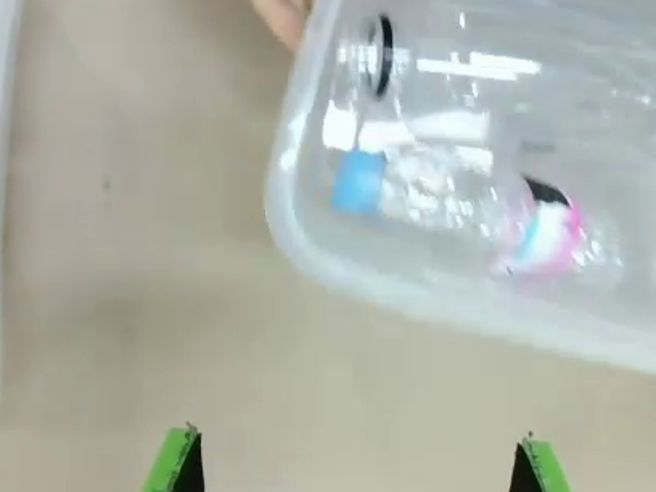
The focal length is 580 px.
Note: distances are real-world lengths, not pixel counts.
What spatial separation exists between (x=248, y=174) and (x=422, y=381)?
0.185m

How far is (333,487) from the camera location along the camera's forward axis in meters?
0.387

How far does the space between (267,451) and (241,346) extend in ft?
0.248

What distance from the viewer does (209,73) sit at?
0.348 m

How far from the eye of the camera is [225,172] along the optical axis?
1.164 feet

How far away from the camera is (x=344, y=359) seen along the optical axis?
38.2 centimetres

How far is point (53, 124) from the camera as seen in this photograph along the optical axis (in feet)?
1.069

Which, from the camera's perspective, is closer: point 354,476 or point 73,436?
point 73,436

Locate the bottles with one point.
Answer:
(489,211)

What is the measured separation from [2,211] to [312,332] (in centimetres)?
21.3

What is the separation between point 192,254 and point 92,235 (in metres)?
0.063

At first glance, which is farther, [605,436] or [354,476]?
[605,436]

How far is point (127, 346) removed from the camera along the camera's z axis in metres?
0.346

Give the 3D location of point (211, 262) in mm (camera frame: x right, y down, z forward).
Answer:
(-72, 10, 356)

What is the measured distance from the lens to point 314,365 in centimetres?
37.7

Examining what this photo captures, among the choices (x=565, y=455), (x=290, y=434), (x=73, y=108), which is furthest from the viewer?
(x=565, y=455)

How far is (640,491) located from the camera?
0.470m

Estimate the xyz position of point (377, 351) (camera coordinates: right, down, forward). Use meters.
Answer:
(0.033, 0.071, 0.387)
